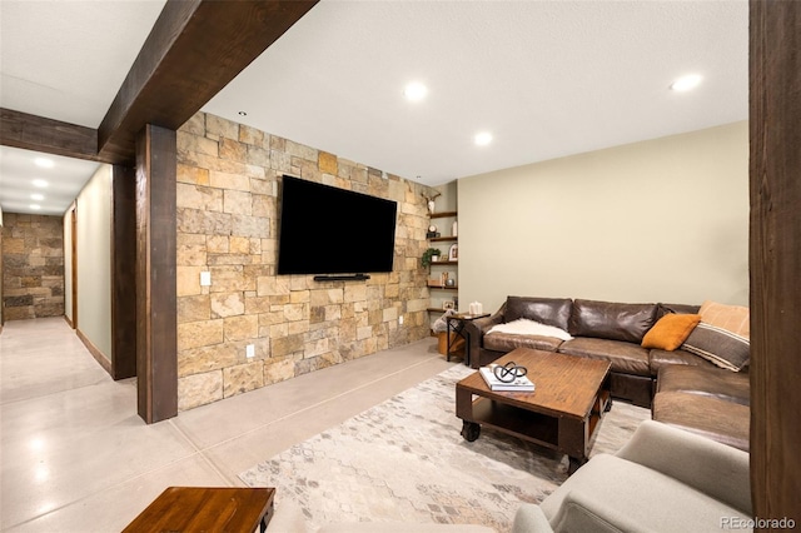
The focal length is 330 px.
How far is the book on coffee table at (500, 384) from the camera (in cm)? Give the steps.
Edges: (479, 373), (535, 388)
Real size ~ 36.9 cm
Size in pixels = sqrt((535 - 479)**2 + (388 - 373)**2) = 58 px
Depth = focal length * real size / size in pixels = 330 * 36.9 / 58 = 209.9 cm
